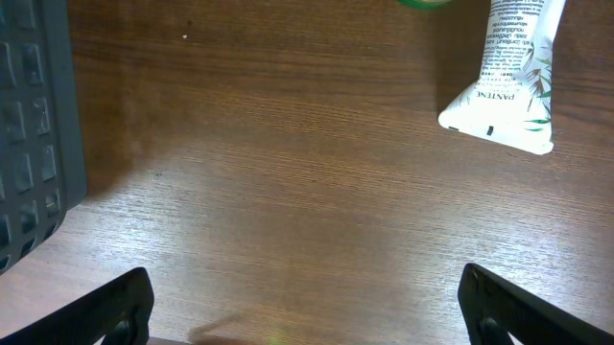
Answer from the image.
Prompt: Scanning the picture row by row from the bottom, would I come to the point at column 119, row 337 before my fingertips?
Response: yes

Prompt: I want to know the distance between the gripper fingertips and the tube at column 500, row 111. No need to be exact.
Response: about 18 centimetres

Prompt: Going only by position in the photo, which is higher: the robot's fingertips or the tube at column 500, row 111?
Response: the tube at column 500, row 111

